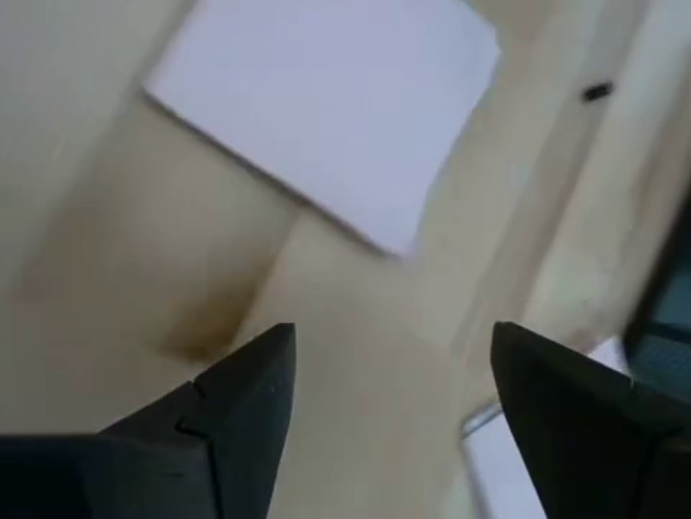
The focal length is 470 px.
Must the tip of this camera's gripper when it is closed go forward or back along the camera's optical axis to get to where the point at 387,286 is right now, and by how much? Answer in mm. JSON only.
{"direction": "forward", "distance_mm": 29}

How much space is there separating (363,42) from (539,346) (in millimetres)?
88

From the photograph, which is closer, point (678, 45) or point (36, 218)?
point (36, 218)

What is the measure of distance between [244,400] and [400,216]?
8.1 centimetres

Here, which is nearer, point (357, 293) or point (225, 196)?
point (225, 196)

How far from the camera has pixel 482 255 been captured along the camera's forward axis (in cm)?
15.8

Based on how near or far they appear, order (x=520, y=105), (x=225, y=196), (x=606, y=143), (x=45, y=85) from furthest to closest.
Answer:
(x=606, y=143)
(x=520, y=105)
(x=225, y=196)
(x=45, y=85)

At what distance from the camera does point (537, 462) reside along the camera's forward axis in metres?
0.085

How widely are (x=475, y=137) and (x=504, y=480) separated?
0.132 metres

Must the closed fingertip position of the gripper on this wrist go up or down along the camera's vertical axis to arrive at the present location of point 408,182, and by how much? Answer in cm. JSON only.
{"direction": "up", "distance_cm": 4.2}

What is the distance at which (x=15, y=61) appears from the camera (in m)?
0.085

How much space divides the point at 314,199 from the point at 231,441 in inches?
2.75

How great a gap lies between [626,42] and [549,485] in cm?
18.4

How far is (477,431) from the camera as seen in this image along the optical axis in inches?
6.65

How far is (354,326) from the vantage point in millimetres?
134

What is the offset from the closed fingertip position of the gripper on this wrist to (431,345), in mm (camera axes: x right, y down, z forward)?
(17, 9, 42)

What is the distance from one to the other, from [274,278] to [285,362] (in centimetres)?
3.0

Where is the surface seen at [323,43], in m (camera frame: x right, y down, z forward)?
(-0.006, -0.054, 0.117)

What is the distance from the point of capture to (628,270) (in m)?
0.212

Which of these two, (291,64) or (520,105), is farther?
(520,105)

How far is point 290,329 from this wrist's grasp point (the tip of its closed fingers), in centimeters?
2.4

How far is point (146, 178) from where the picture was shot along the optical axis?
0.099 metres

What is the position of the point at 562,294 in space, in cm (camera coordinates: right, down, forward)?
(8.7, 1.4, 18.6)

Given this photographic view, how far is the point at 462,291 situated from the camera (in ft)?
0.509

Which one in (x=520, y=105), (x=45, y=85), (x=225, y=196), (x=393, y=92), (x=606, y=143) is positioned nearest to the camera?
(x=45, y=85)

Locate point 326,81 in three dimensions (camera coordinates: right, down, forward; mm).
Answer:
(-5, -45, 119)

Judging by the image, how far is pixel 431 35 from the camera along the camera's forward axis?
134mm
